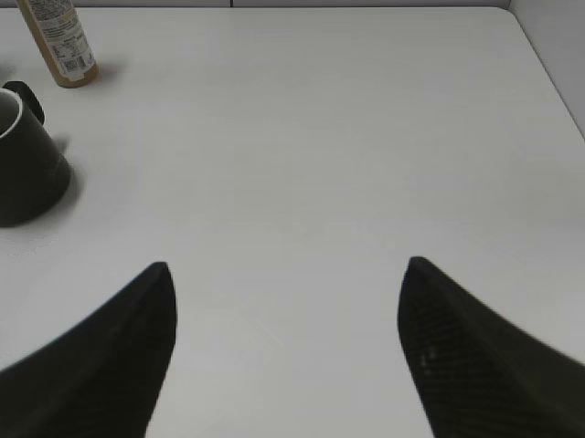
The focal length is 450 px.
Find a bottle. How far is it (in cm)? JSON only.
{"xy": [53, 23], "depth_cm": 46.6}
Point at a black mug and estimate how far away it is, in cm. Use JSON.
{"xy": [35, 172], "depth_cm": 37.6}
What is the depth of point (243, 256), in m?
0.38
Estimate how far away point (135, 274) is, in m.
0.37
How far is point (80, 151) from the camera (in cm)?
45.6
